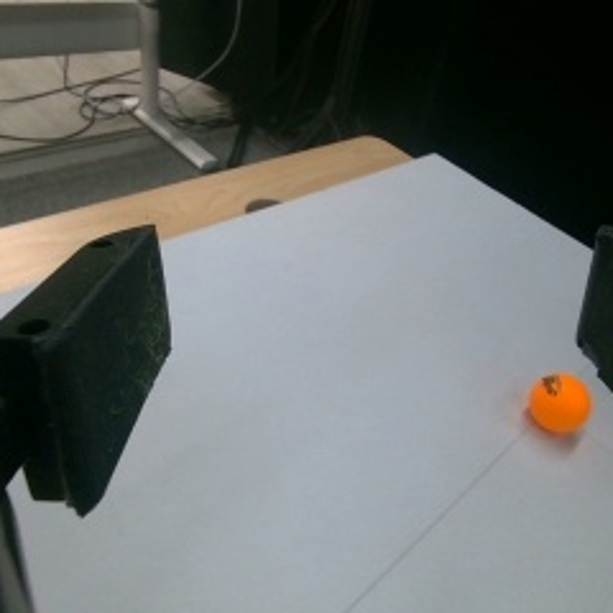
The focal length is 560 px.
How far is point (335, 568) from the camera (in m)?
0.285
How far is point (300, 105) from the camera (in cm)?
189.3
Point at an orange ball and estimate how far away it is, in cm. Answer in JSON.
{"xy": [560, 399], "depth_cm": 36.5}
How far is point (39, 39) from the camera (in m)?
1.590
